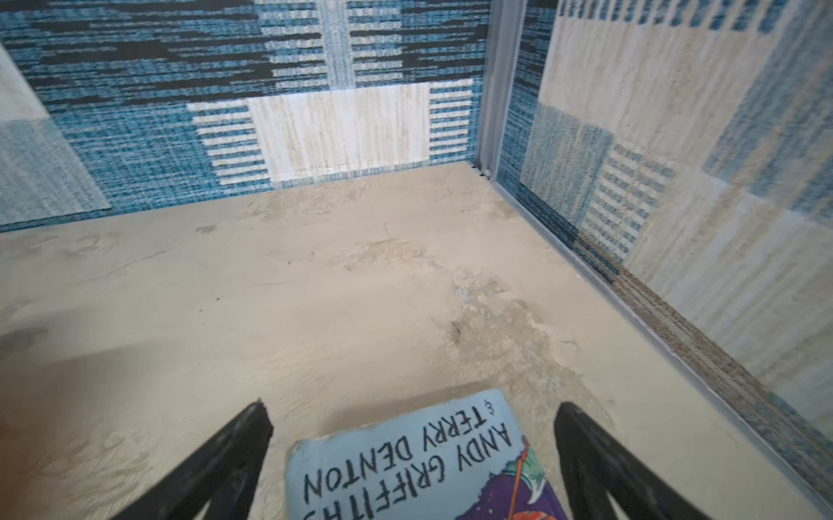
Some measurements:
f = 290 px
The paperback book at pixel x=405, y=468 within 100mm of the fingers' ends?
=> yes
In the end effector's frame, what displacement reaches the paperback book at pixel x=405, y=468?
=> left: 2mm, down: 73mm and forward: 28mm
